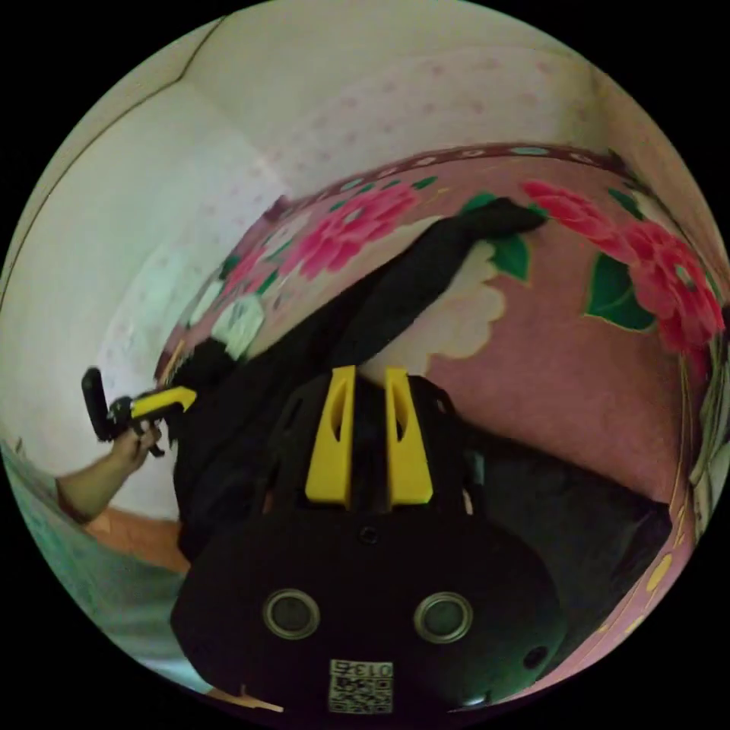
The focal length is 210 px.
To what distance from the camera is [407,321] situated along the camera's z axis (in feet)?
1.04

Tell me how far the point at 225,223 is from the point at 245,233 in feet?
0.69

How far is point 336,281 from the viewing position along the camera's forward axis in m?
0.49

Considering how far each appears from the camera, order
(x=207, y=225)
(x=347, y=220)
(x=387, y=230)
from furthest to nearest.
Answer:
1. (x=207, y=225)
2. (x=347, y=220)
3. (x=387, y=230)

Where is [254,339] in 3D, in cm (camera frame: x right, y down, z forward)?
(-32.2, -9.4, 56.5)

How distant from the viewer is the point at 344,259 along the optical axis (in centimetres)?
52.8

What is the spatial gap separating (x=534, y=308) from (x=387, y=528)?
320mm

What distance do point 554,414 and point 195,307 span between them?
199.0cm

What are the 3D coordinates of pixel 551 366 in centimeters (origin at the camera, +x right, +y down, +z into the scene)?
(22.0, -0.7, 19.4)

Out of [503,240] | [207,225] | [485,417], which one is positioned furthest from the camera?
[207,225]

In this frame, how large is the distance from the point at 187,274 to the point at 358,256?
64.39 inches

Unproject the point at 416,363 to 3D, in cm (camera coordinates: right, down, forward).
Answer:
(6.9, -1.1, 28.4)

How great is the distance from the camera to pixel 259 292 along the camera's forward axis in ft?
2.47

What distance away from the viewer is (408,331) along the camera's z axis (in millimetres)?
315

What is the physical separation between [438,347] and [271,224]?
6.602 ft

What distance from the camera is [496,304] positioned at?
26.2cm

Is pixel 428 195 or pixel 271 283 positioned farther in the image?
pixel 271 283

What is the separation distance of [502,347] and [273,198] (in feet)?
7.19

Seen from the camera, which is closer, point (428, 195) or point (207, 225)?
point (428, 195)

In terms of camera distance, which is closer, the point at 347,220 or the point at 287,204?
the point at 347,220

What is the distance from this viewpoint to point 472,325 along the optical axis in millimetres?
268

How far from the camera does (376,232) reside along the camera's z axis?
53.0 centimetres

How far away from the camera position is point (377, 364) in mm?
312
